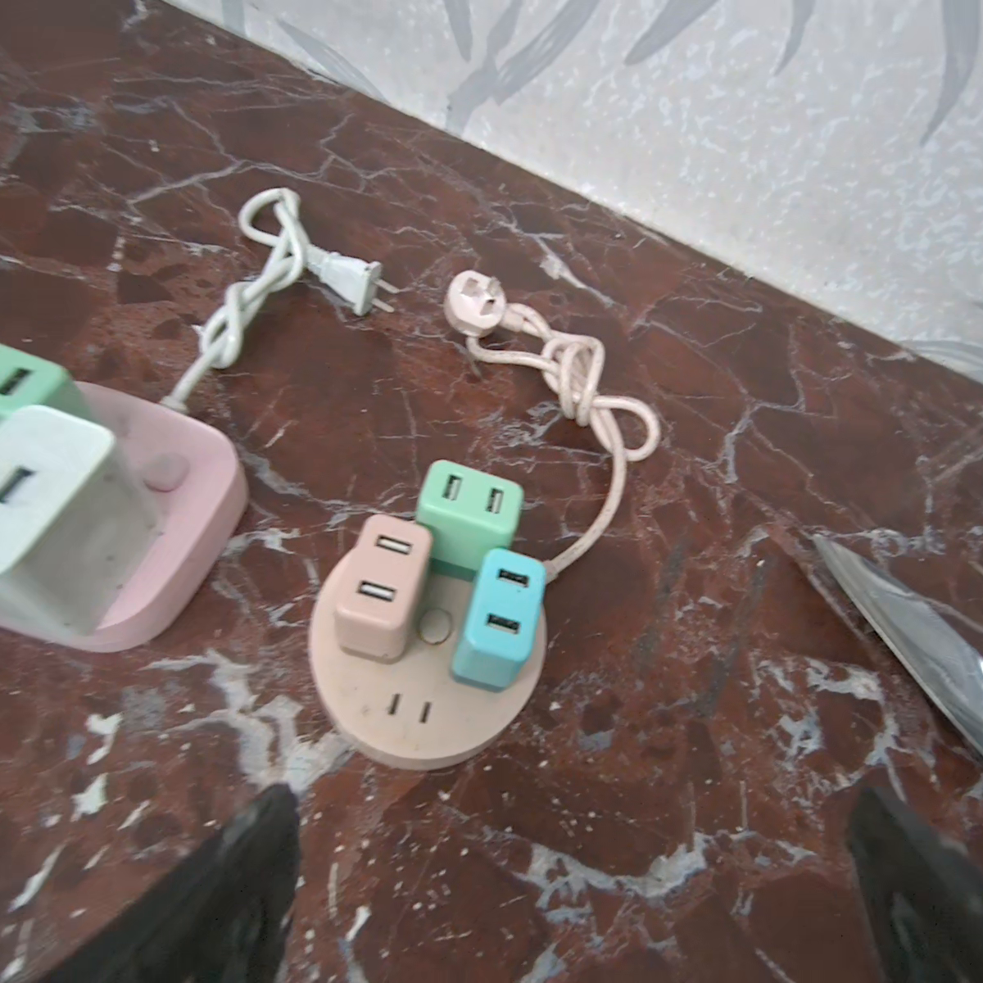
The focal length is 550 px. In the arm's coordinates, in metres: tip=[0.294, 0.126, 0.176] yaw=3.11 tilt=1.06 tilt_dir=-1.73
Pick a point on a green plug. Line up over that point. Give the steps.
Green plug: at (470, 503)
Where the gripper would land: (471, 854)
Error right in the picture ≈ -0.018 m
Error up in the picture ≈ 0.112 m
Picture right, in the arm's axes = (cos(yaw), sin(yaw)) = (cos(3.11), sin(3.11)) = (-1.000, 0.032)
Picture up, in the arm's axes = (-sin(yaw), cos(yaw)) = (-0.032, -1.000)
Move = error right × picture right + error up × picture up = -0.018 × (-1.000, 0.032) + 0.112 × (-0.032, -1.000) = (0.014, -0.113) m
Goal = tip + move = (0.294, 0.126) + (0.014, -0.113) = (0.308, 0.013) m
Length of the move = √(0.014² + (-0.113)²) = 0.114 m
Lined up already (within 0.02 m)? 0.114 ≥ 0.02, so no
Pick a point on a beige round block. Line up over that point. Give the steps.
Beige round block: at (416, 718)
Where the gripper would land: (471, 854)
Error right in the picture ≈ -0.028 m
Error up in the picture ≈ 0.043 m
Picture right, in the arm's axes = (cos(yaw), sin(yaw)) = (cos(3.11), sin(3.11)) = (-1.000, 0.032)
Picture up, in the arm's axes = (-sin(yaw), cos(yaw)) = (-0.032, -1.000)
Move = error right × picture right + error up × picture up = -0.028 × (-1.000, 0.032) + 0.043 × (-0.032, -1.000) = (0.027, -0.044) m
Goal = tip + move = (0.294, 0.126) + (0.027, -0.044) = (0.321, 0.082) m
Length of the move = √(0.027² + (-0.044)²) = 0.052 m
Lined up already (within 0.02 m)? 0.052 ≥ 0.02, so no
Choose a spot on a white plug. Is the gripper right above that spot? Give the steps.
White plug: at (39, 523)
Where the gripper would land: (471, 854)
Error right in the picture ≈ -0.147 m
Error up in the picture ≈ 0.078 m
Picture right, in the arm's axes = (cos(yaw), sin(yaw)) = (cos(3.11), sin(3.11)) = (-1.000, 0.032)
Picture up, in the arm's axes = (-sin(yaw), cos(yaw)) = (-0.032, -1.000)
Move = error right × picture right + error up × picture up = -0.147 × (-1.000, 0.032) + 0.078 × (-0.032, -1.000) = (0.145, -0.083) m
Goal = tip + move = (0.294, 0.126) + (0.145, -0.083) = (0.439, 0.043) m
Length of the move = √(0.145² + (-0.083)²) = 0.167 m
Lined up (within 0.02 m)? 0.167 ≥ 0.02, so no
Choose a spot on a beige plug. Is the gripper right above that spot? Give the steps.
Beige plug: at (378, 588)
Where the gripper would land: (471, 854)
Error right in the picture ≈ -0.047 m
Error up in the picture ≈ 0.075 m
Picture right, in the arm's axes = (cos(yaw), sin(yaw)) = (cos(3.11), sin(3.11)) = (-1.000, 0.032)
Picture up, in the arm's axes = (-sin(yaw), cos(yaw)) = (-0.032, -1.000)
Move = error right × picture right + error up × picture up = -0.047 × (-1.000, 0.032) + 0.075 × (-0.032, -1.000) = (0.045, -0.077) m
Goal = tip + move = (0.294, 0.126) + (0.045, -0.077) = (0.339, 0.049) m
Length of the move = √(0.045² + (-0.077)²) = 0.089 m
Lined up (within 0.02 m)? 0.089 ≥ 0.02, so no
